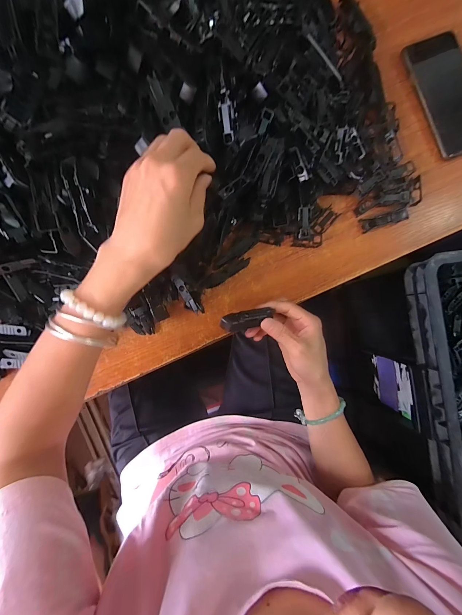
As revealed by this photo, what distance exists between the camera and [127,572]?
22.1 centimetres

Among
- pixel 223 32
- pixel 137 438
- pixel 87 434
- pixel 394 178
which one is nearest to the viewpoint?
pixel 223 32

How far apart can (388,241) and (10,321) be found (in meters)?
0.495

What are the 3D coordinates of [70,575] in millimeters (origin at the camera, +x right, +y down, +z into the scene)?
(-112, 187, 184)

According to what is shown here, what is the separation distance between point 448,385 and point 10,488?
47.7 centimetres

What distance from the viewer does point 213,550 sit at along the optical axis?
0.216 metres

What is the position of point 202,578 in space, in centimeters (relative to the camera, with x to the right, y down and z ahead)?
(-2.1, 20.2, 19.8)

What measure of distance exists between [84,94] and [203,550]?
0.411 m

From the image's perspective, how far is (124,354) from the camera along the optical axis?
347 mm

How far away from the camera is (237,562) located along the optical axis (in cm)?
21.1

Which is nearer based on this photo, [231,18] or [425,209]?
[231,18]

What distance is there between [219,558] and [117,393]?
336mm

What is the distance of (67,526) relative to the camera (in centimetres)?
20.2

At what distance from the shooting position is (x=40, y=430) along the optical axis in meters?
0.219

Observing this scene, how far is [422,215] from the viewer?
369 mm

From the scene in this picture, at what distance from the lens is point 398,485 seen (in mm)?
338

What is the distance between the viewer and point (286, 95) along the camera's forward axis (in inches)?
11.63

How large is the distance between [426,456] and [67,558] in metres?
0.467

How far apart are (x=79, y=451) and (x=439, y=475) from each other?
3.208ft

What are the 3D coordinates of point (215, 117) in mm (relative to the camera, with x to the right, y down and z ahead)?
(-17, -211, 294)

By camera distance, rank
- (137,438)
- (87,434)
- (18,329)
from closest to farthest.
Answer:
(18,329), (137,438), (87,434)

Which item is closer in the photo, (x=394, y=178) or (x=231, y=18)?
(x=231, y=18)
